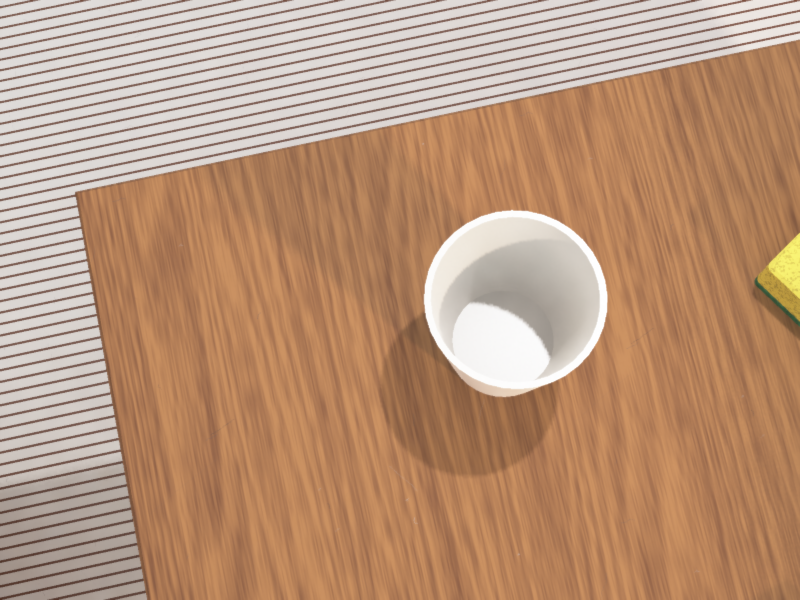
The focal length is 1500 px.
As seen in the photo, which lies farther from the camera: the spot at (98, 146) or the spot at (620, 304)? The spot at (98, 146).
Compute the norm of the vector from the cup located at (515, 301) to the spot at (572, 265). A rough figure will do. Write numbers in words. Eight centimetres.
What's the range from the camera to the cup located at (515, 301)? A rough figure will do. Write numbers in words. Eighty-two centimetres.
